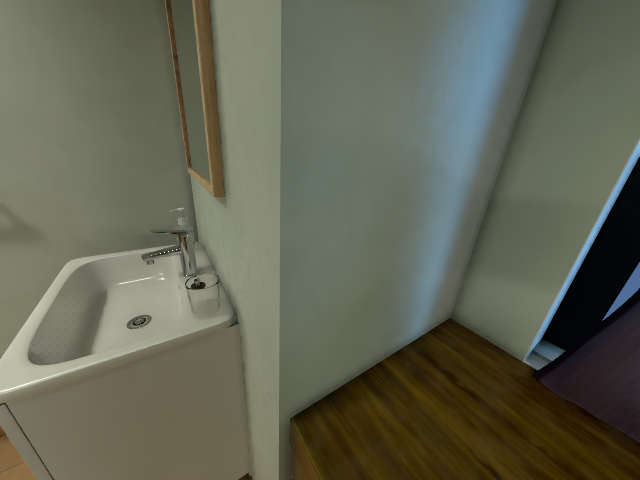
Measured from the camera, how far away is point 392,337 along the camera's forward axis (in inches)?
23.82

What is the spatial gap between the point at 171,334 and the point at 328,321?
1.276ft

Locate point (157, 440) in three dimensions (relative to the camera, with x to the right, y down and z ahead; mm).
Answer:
(-430, 531, 611)

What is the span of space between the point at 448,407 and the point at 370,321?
9.95 inches

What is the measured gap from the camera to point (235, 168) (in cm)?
44.0

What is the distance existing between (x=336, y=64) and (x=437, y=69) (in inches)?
7.99

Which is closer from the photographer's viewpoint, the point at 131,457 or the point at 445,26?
the point at 445,26

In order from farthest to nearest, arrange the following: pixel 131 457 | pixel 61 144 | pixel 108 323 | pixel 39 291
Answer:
pixel 39 291 > pixel 61 144 > pixel 108 323 > pixel 131 457

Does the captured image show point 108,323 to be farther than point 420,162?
Yes

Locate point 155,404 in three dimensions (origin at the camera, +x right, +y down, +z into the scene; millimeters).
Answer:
(-408, 408, 572)

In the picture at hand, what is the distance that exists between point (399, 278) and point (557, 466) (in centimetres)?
42.6

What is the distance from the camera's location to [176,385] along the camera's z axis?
58.7 cm

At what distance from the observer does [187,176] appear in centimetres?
108.1

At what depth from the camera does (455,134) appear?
45.5cm

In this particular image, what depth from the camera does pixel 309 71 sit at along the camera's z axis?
0.260 meters

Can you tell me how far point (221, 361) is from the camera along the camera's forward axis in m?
0.639

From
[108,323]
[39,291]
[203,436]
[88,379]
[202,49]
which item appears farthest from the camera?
[39,291]

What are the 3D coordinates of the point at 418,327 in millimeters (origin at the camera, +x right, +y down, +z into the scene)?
(290, 257, 678)

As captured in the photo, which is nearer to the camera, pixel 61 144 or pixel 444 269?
pixel 444 269

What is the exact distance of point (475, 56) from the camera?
1.343 ft

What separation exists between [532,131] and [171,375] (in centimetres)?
106.3

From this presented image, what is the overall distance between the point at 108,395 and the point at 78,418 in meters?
0.062

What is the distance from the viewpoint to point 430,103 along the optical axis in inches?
15.20
